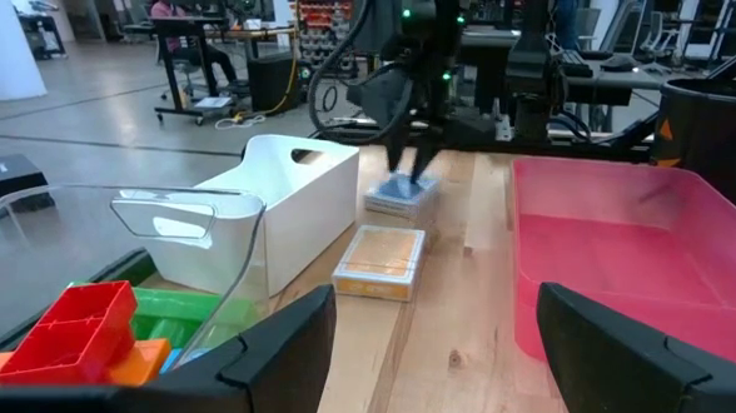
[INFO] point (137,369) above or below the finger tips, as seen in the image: below
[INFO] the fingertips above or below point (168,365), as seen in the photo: above
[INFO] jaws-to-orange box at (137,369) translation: 0.159 meters to the left, 0.095 meters down, 0.086 meters forward
